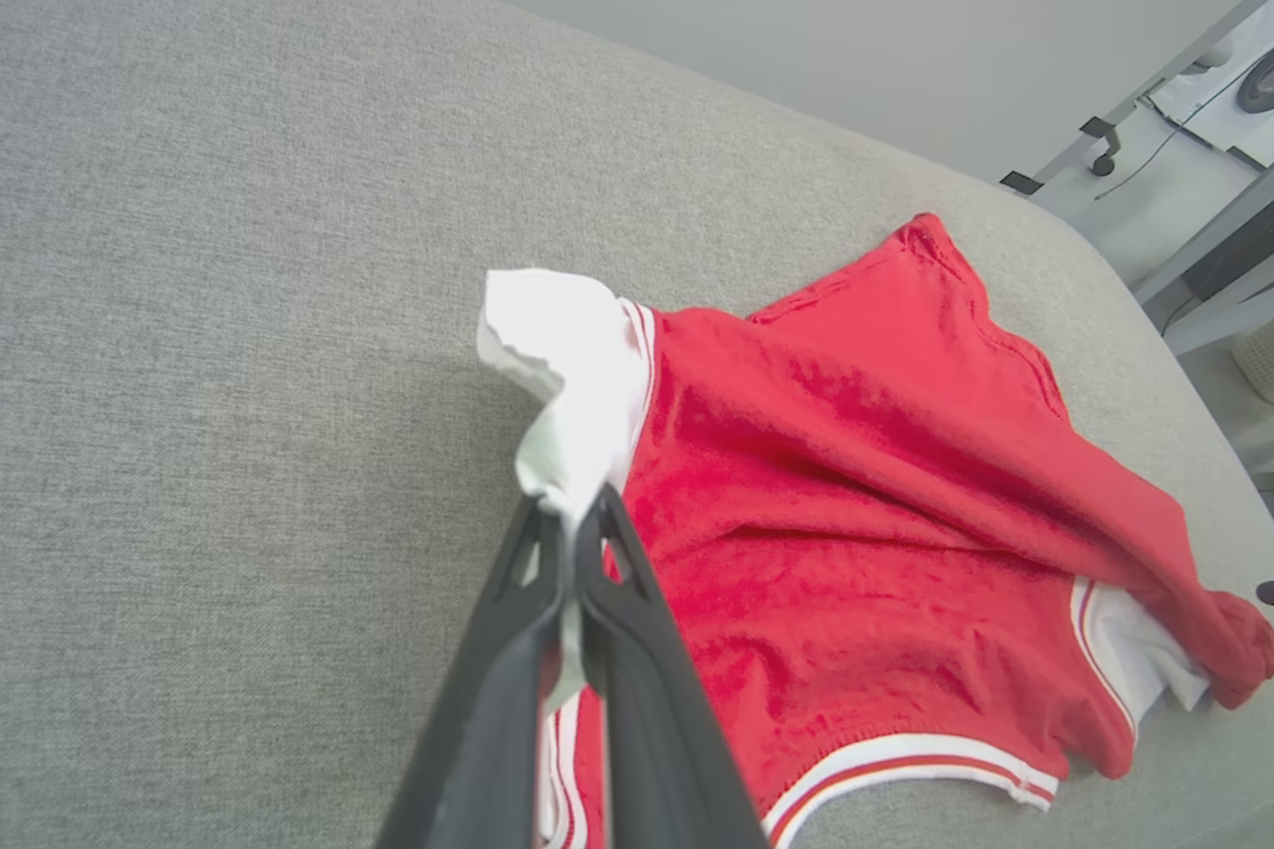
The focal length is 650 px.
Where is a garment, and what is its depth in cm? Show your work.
Location: (945, 608)
Endpoints: (824, 279), (1050, 802)
Span in the image = sqrt((1050 - 824)^2 + (802 - 279)^2) = 570 px
Real span ≈ 24.3 cm
Distance = focal length * real span / span in the image = 650 * 24.3 / 570 = 27.7 cm
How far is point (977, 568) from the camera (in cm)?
27.2
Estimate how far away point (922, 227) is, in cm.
37.7
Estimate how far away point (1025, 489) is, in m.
0.271
